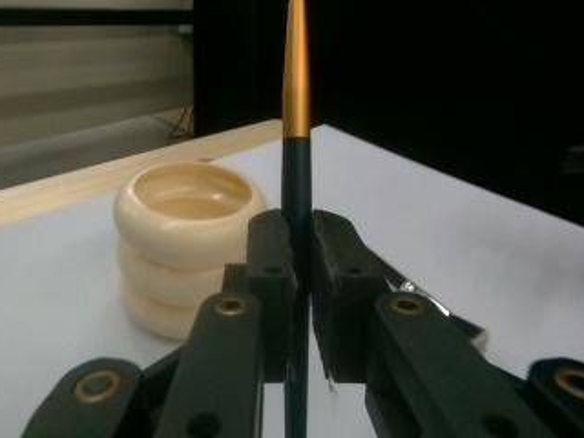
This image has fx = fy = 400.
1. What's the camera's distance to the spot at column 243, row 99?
61.3 inches
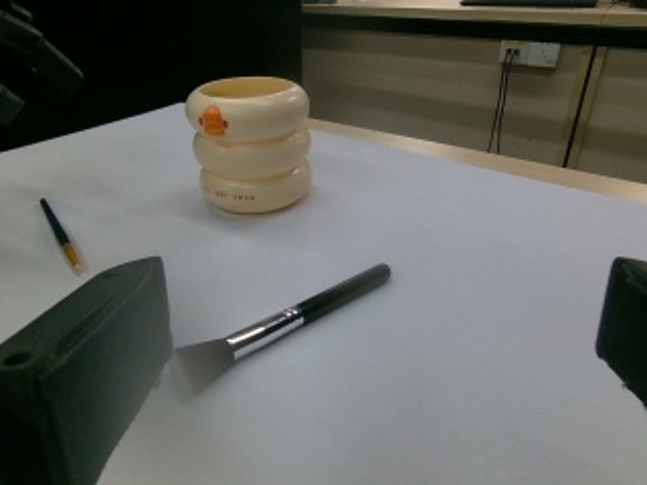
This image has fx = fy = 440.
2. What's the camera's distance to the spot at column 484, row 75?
55.9 inches
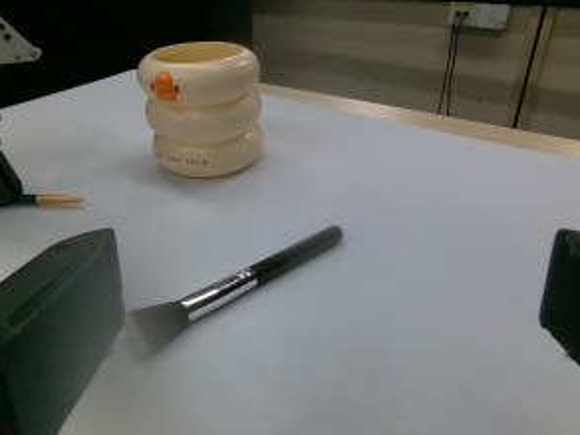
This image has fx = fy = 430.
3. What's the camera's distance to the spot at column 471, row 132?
19.8 inches
